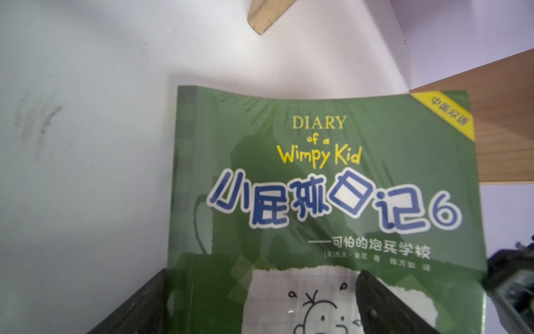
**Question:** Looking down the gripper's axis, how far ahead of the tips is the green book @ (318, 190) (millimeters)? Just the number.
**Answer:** 20

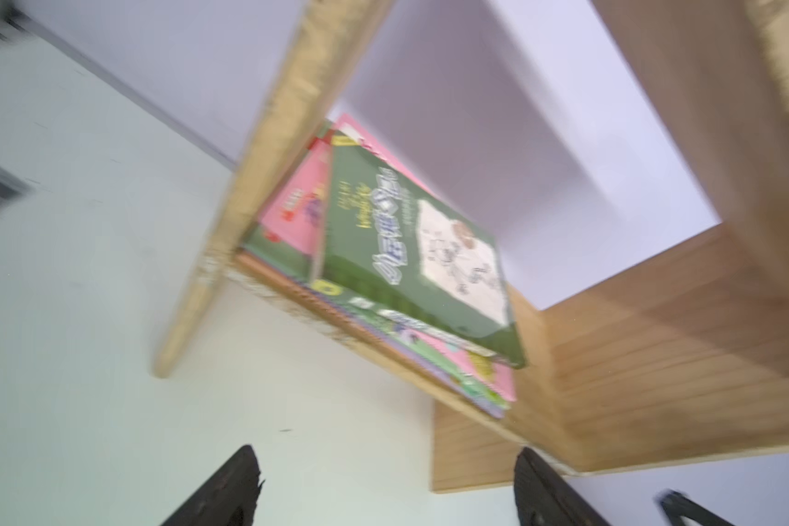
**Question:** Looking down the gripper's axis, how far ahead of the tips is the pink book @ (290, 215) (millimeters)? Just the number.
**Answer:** 130

